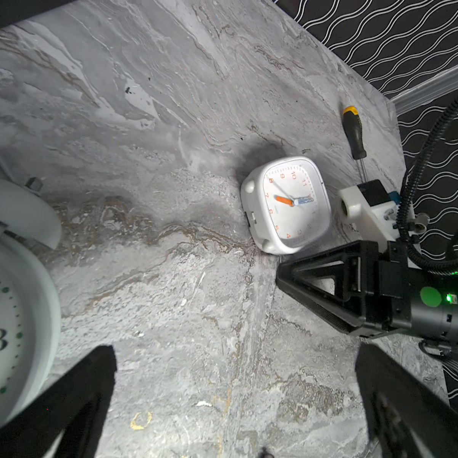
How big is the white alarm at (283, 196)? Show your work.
True size ≈ 9.0 cm
Edges: (272, 161), (300, 249)
Size in the image = sqrt((300 - 272)^2 + (249 - 161)^2) = 92 px
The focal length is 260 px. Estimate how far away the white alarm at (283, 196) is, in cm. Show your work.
Depth = focal length * true size / size in the image = 260 * 9.0 / 92 = 25.4 cm
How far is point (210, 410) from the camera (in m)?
0.21
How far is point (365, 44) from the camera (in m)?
0.53
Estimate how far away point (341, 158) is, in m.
0.44
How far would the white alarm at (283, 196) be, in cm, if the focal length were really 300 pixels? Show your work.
Depth = focal length * true size / size in the image = 300 * 9.0 / 92 = 29.3 cm
